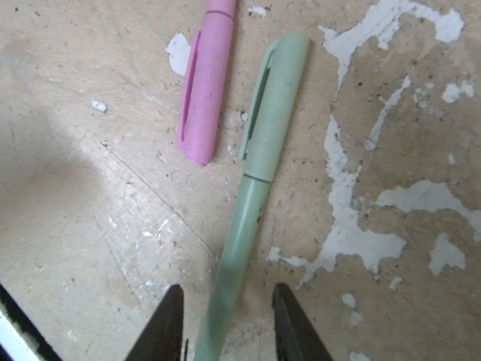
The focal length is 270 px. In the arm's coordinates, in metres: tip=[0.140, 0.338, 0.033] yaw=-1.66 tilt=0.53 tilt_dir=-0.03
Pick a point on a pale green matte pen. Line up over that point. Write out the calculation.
Pale green matte pen: at (242, 233)
Spot straight below the gripper: (228, 284)
Gap right in the picture ≈ 0.005 m
Gap up in the picture ≈ 0.020 m
Picture right, in the arm's axes = (cos(yaw), sin(yaw)) = (cos(-1.66), sin(-1.66)) = (-0.089, -0.996)
Picture up, in the arm's axes = (-sin(yaw), cos(yaw)) = (0.996, -0.089)
Move = gap right * picture right + gap up * picture up = 0.005 * (-0.089, -0.996) + 0.020 * (0.996, -0.089) = (0.019, -0.007) m
New position = tip + move = (0.140, 0.338) + (0.019, -0.007) = (0.159, 0.331) m
Distance to move = sqrt(0.019^2 + (-0.007)^2) = 0.02025 m
Already lined up (within 0.02 m)? 0.02025 >= 0.02, so no
